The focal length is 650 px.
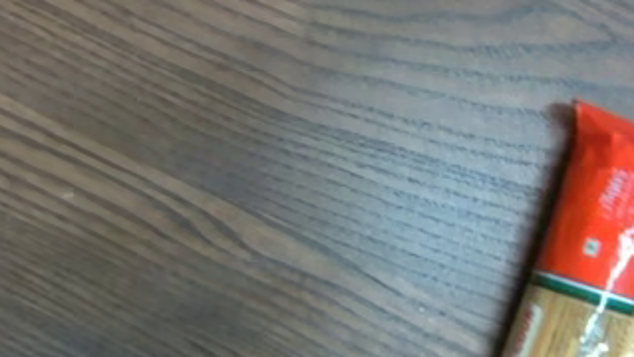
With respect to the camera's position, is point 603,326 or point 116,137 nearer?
point 603,326

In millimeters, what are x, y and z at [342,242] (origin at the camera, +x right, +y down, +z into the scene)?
(10, 26, 255)

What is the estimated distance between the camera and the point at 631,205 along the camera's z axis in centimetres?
23.1

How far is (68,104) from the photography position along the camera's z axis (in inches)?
9.85

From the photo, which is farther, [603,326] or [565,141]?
[565,141]

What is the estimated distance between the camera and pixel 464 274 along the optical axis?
0.844ft

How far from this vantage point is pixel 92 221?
248 mm

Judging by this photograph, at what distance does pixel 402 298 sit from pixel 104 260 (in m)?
0.12

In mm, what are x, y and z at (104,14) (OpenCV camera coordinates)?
(-83, -64, 253)

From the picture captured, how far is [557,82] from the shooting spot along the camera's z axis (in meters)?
0.26

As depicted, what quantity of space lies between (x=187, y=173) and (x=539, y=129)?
0.14 m

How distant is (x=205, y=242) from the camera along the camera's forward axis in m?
0.25

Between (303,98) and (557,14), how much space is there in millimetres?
104

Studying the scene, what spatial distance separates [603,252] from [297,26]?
0.14 metres

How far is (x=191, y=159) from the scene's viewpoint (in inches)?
9.93

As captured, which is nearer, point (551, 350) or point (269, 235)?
point (551, 350)

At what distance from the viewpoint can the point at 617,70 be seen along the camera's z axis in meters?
0.27

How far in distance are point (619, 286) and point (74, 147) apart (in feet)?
0.68

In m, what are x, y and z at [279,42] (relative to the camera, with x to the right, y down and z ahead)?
(-0.015, -0.052, 0.257)

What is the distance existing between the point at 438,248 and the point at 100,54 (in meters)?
0.15

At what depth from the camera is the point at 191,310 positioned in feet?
0.82
